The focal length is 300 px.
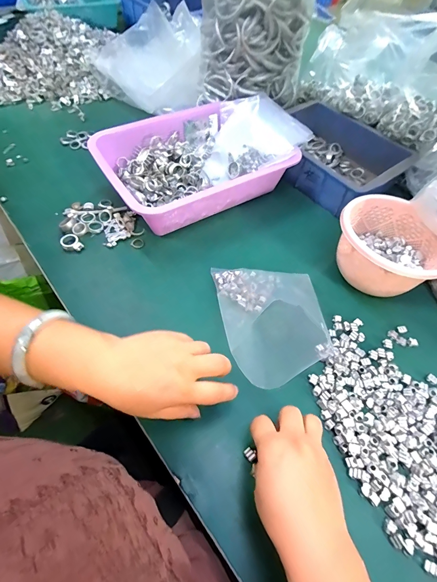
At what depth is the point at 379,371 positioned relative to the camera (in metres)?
0.373

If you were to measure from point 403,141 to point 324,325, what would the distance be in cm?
38.4

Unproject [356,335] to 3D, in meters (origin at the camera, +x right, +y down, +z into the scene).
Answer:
(0.182, 0.058, 0.399)

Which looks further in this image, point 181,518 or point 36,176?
point 36,176

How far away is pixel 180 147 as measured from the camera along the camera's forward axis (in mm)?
551

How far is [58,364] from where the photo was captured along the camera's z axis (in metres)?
0.252

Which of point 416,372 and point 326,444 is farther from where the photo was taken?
point 416,372

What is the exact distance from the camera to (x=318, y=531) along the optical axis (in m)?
0.222

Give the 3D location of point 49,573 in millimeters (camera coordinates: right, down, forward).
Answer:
(-85, 142, 152)

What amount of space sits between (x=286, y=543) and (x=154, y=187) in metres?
0.487

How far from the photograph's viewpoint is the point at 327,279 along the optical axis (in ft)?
1.488

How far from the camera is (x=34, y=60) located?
68.8cm

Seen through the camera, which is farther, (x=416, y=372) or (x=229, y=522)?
(x=416, y=372)

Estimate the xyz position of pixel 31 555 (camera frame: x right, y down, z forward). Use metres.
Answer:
(-0.095, 0.134, 0.153)

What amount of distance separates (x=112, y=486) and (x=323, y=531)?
157mm

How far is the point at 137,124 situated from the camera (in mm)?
521

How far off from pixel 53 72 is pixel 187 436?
0.837 meters

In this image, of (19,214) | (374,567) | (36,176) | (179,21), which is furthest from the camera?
(179,21)

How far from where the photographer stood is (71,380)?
0.252 m

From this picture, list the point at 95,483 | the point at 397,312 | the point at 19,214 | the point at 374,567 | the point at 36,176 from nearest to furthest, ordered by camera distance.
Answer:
the point at 95,483 < the point at 374,567 < the point at 397,312 < the point at 19,214 < the point at 36,176

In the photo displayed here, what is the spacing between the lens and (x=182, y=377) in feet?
0.869

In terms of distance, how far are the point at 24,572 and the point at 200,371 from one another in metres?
0.164

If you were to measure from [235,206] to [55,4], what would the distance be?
0.898 m
